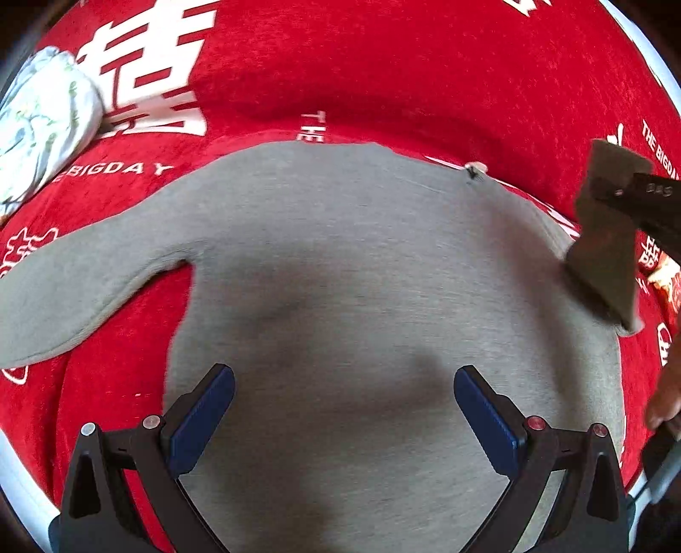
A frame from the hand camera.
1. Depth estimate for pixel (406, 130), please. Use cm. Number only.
30
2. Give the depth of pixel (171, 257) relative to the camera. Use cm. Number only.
14
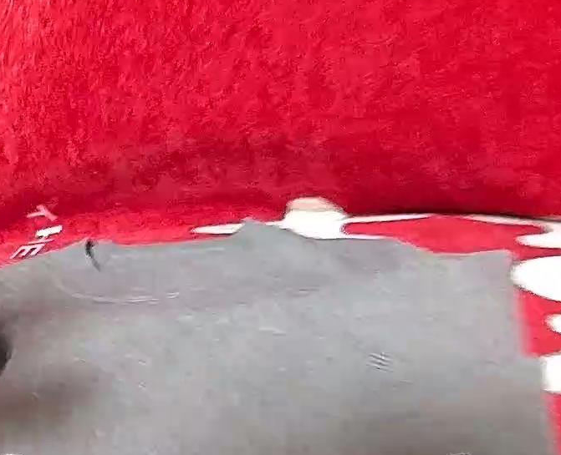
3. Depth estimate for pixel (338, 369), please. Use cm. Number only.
22
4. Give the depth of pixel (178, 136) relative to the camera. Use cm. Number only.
36
